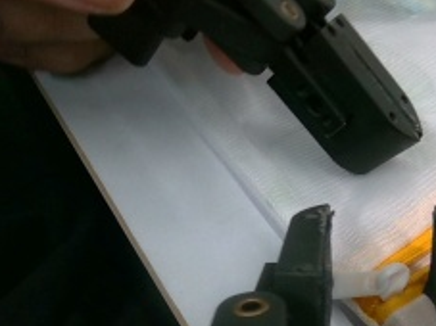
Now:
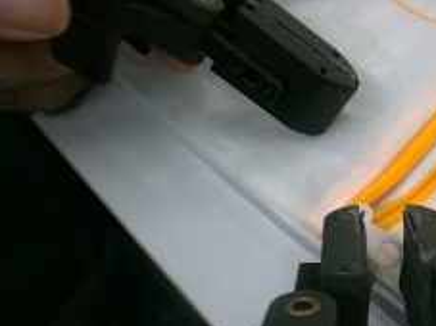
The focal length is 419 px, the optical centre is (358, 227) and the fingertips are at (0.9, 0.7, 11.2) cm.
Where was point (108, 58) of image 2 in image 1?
[152, 41]
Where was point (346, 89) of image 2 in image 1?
[409, 139]
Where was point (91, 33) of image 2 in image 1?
[152, 20]
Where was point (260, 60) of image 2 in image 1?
[327, 88]
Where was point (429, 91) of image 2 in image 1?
out of view
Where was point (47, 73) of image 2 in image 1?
[70, 34]
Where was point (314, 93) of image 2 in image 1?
[375, 135]
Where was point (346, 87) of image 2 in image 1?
[410, 137]
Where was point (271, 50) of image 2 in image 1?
[342, 80]
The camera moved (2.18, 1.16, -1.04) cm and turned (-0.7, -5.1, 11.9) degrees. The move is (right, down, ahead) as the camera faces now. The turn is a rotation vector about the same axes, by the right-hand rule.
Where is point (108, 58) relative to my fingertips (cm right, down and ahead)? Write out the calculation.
Match in image 1: (152, 41)
Lens distortion: small
Without the rotation = (152, 41) rotated by (0.7, 5.1, -11.9) degrees = (163, 84)
Parallax in x = 163 − 108 = 55 px
Pixels from centre = 163 − 358 = -195 px
Depth = (focal length × move right − pixels from centre × move ahead) ÷ parallax = (419 × 2.18 − (-195) × (-1.04)) ÷ 55 = (913.42 − 202.8) ÷ 55 = 710.62 ÷ 55 = 12.9 cm
Right of the camera = (x − centre x) × depth ÷ focal length = (108 − 358) × 12.9 ÷ 419 = -7.7 cm
Down from the camera = (y − centre y) × depth ÷ focal length = (58 − 227) × 12.9 ÷ 419 = -5.2 cm
Offset = (right, down, depth) − fingertips = (-7.7, -5.2, 12.9) − (0.9, 0.7, 11.2) = (-8.6, -5.9, 1.7) cm
Between the fingers? no
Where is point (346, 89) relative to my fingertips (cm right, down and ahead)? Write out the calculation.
Match in image 1: (409, 139)
Lens distortion: small
Without the rotation = (409, 139) rotated by (0.7, 5.1, -11.9) degrees = (427, 120)
Parallax in x = 427 − 346 = 81 px
Pixels from centre = 427 − 358 = 69 px
Depth = (focal length × move right − pixels from centre × move ahead) ÷ parallax = (419 × 2.18 − 69 × (-1.04)) ÷ 81 = (913.42 − (-71.76)) ÷ 81 = 985.18 ÷ 81 = 12.2 cm
Right of the camera = (x − centre x) × depth ÷ focal length = (346 − 358) × 12.2 ÷ 419 = -0.3 cm
Down from the camera = (y − centre y) × depth ÷ focal length = (89 − 227) × 12.2 ÷ 419 = -4.0 cm
Offset = (right, down, depth) − fingertips = (-0.3, -4.0, 12.2) − (0.9, 0.7, 11.2) = (-1.2, -4.7, 1.0) cm
Between the fingers? no
